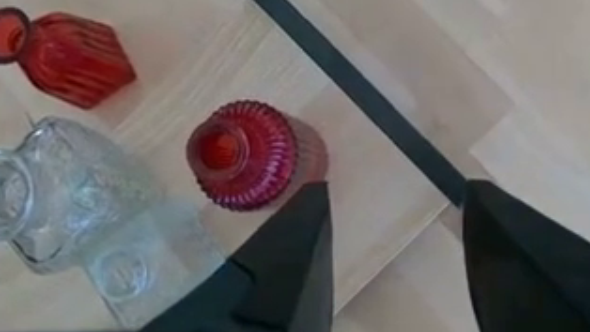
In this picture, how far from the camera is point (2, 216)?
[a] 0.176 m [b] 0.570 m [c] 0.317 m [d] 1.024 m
[c]

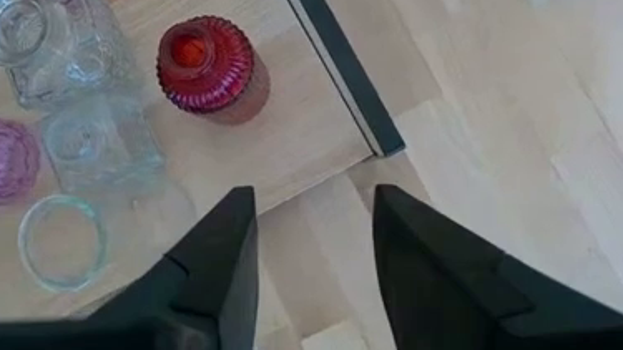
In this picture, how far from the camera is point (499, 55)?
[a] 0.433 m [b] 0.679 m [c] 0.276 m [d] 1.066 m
[a]

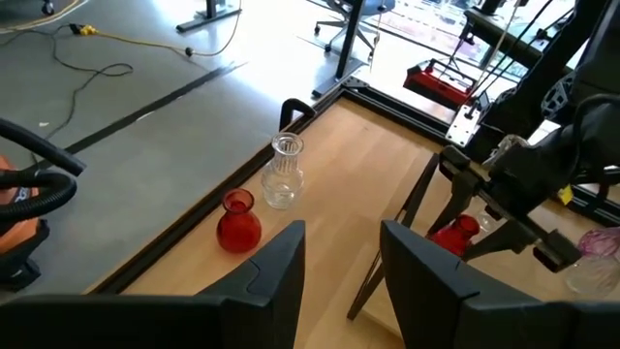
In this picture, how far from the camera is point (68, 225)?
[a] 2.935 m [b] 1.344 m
[b]

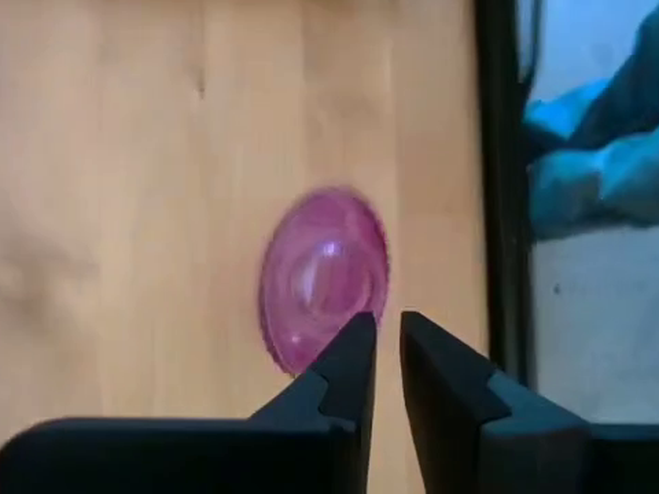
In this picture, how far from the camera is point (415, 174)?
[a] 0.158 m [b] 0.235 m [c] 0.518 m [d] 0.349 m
[b]

